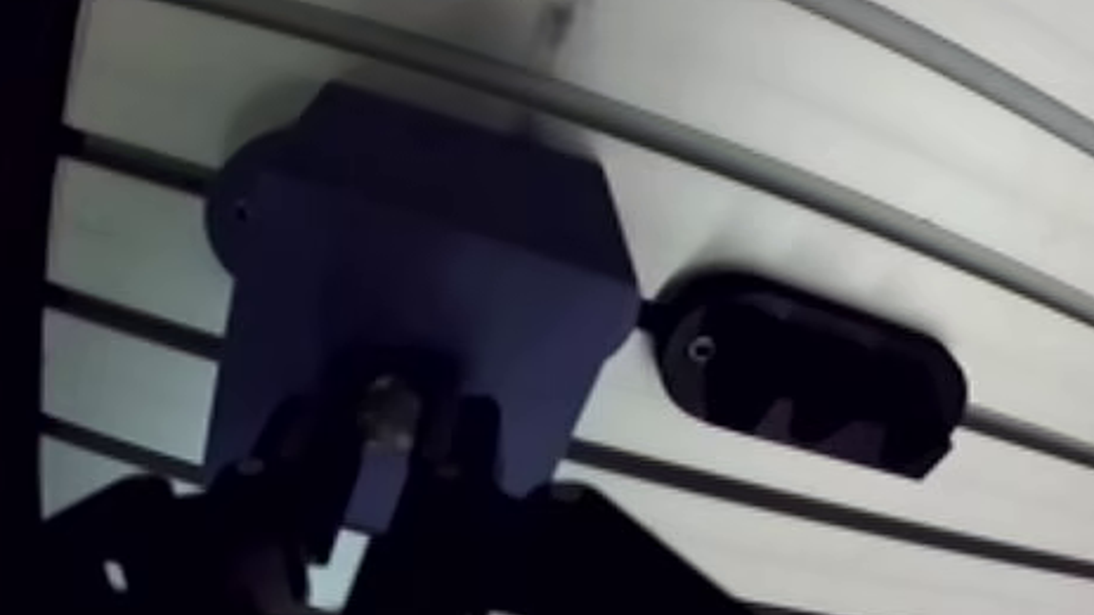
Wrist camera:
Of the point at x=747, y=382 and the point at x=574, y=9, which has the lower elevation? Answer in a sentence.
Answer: Of the point at x=747, y=382 and the point at x=574, y=9, the point at x=574, y=9 is lower.
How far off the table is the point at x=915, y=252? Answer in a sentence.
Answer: Measured up from the table, the point at x=915, y=252 is at 0.000 m.
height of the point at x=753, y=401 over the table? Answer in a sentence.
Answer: Measured up from the table, the point at x=753, y=401 is at 0.031 m.
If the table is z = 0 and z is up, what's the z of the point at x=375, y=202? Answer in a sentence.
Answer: Measured up from the table, the point at x=375, y=202 is at 0.073 m.
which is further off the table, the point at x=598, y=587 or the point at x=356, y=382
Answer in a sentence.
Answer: The one that's higher is the point at x=598, y=587.
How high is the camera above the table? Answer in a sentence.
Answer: The camera is 0.225 m above the table.
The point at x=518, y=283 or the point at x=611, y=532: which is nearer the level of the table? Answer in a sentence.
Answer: Of the point at x=518, y=283 and the point at x=611, y=532, the point at x=518, y=283 is lower.
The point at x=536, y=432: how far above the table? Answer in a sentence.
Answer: Relative to the table, the height of the point at x=536, y=432 is 0.074 m.
